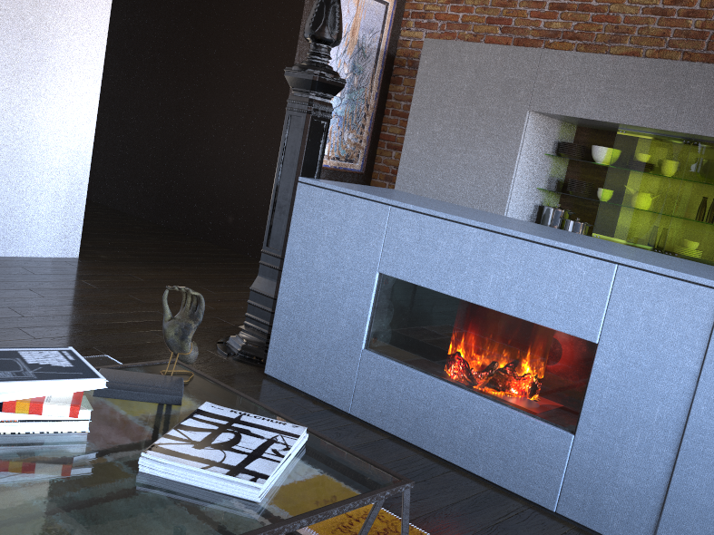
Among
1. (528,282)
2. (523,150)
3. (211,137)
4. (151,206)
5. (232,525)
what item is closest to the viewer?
(232,525)

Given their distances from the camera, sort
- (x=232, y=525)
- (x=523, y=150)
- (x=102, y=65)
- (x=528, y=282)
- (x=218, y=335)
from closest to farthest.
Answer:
(x=232, y=525) → (x=528, y=282) → (x=218, y=335) → (x=102, y=65) → (x=523, y=150)

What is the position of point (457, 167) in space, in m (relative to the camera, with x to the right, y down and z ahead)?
(0.68, -0.68, 5.47)

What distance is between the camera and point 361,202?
119 inches

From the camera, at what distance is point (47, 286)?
415cm

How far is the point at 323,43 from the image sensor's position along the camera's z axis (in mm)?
3431

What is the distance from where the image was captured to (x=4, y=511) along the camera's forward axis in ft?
3.83

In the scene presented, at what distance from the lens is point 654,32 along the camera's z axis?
17.4 feet

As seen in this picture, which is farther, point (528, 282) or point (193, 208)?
point (193, 208)

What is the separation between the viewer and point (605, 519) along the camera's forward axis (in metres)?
2.39

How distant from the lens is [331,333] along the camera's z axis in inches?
122

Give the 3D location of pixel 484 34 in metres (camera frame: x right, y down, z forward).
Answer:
(0.98, -1.78, 6.16)

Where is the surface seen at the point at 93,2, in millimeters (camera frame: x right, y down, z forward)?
(-1497, -1510, 4672)

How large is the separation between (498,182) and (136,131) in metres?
3.50

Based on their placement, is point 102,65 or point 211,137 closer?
point 102,65

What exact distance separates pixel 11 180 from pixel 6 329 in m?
1.52

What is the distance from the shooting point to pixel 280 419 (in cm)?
174

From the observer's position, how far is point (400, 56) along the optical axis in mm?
6682

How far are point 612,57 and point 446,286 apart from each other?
268cm

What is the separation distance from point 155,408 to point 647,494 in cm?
146

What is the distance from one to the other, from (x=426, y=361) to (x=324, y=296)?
0.52 meters

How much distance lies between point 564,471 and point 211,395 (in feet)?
4.03
